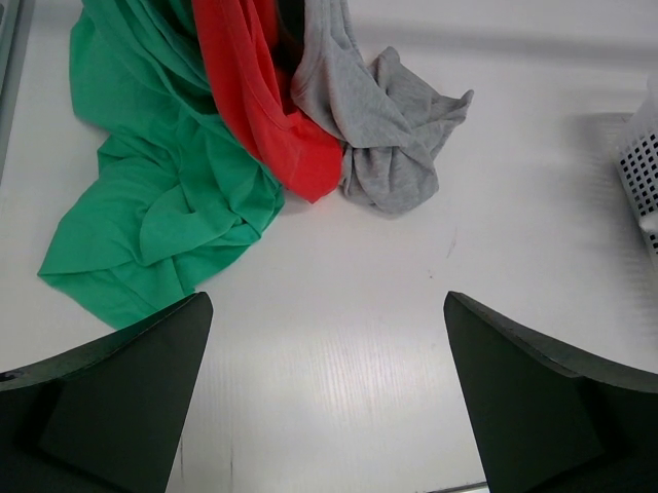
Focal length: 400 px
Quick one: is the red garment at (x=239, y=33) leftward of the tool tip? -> yes
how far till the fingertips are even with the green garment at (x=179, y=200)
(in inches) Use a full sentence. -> Measured along the approach axis, the fingertips are short of the green garment at (x=179, y=200) by 7.2in.
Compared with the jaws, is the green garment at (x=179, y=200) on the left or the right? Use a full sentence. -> To bring the tool in line with the green garment at (x=179, y=200), nudge it left.
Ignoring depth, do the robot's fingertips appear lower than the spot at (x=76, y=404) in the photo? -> No.
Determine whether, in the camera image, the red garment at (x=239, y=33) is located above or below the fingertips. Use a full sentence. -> In the camera image, the red garment at (x=239, y=33) is above the fingertips.
